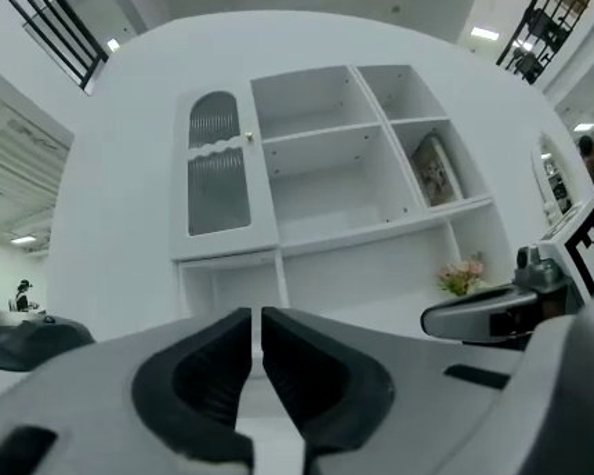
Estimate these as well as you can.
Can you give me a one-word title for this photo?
Cabinet
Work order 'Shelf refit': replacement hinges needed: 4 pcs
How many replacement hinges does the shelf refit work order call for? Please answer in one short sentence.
The work order calls for 4 replacement hinges.
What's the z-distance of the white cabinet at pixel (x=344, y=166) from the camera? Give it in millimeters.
825 millimetres
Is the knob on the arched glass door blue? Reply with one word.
Gold
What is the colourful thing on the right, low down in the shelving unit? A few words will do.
A bunch of flowers
